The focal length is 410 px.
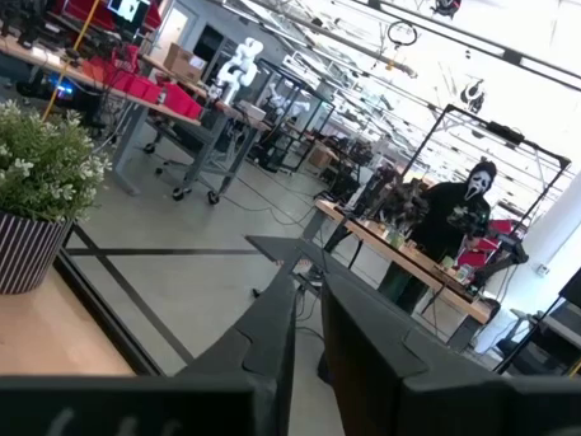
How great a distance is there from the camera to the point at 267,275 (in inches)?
137.25

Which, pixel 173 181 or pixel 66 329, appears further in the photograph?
pixel 173 181

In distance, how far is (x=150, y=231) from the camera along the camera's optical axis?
9.881 ft

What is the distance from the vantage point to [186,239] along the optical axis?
324.4 cm

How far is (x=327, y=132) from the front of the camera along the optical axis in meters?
5.388

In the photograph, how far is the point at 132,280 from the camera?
92.07 inches

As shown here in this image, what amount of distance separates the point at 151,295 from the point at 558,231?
13.962 ft

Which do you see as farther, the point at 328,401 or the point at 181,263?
the point at 181,263

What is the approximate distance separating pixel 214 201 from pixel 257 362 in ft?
14.614

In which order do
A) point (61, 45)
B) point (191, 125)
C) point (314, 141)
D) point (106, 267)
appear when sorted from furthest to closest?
point (314, 141) → point (191, 125) → point (61, 45) → point (106, 267)

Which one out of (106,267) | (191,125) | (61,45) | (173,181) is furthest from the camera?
(173,181)

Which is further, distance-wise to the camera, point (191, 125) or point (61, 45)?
point (191, 125)

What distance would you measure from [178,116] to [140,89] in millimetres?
393

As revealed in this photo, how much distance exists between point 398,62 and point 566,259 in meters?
2.882

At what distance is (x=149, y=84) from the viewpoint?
307.5 cm

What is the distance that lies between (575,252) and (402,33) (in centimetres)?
308.4

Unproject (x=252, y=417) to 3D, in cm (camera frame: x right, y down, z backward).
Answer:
(-0.3, 1.7, -3.4)

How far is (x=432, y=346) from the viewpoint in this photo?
67 mm

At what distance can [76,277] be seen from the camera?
568 mm

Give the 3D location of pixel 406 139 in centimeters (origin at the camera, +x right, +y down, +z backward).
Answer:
(141.9, -97.8, -513.8)

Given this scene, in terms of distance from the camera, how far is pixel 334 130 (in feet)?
17.647

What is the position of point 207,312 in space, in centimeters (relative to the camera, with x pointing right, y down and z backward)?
(-51.1, 57.6, -246.9)

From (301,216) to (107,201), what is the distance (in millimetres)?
2766
